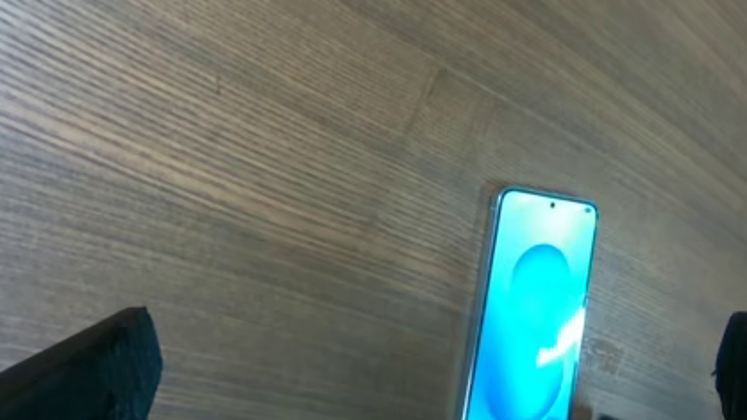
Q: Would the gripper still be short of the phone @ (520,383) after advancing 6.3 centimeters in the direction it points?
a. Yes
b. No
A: a. Yes
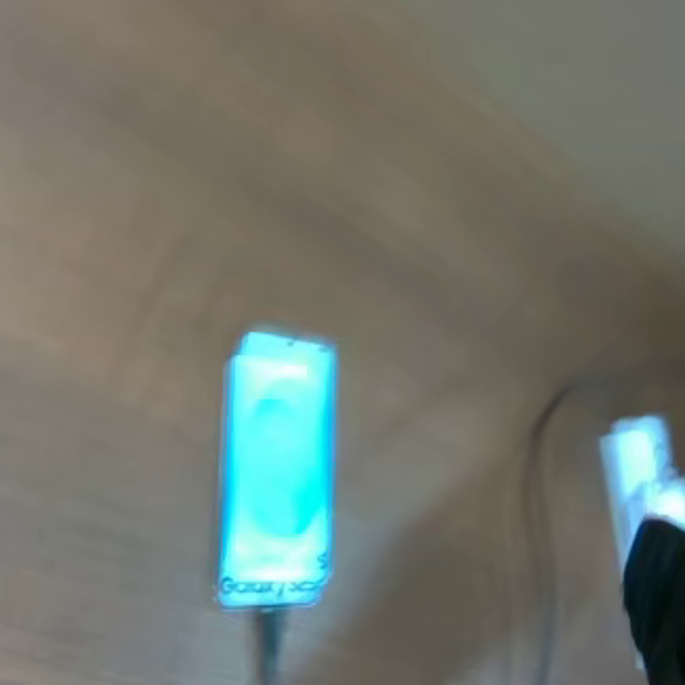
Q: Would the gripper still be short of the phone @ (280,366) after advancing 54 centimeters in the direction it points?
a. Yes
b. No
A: b. No
